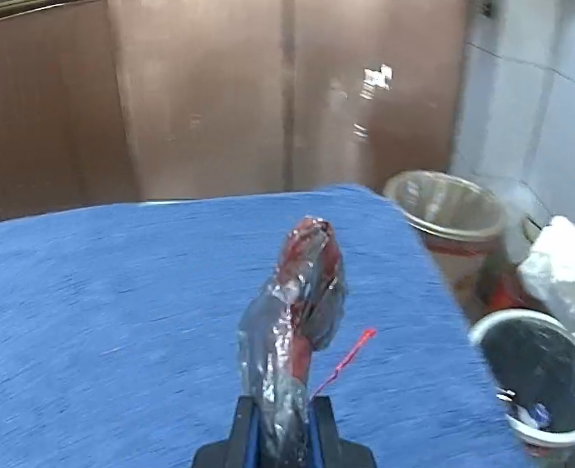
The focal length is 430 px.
At what distance from the camera does the surface at 190,125 appear?
Answer: 112.8 cm
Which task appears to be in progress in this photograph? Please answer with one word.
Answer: Grasping
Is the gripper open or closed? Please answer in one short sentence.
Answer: The gripper is closed around a plastic-wrapped item.
How far is the white bin at 548,378 from me, looking through this camera?
Answer: 60.1 cm
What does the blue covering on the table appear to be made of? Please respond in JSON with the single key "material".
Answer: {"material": "fabric"}
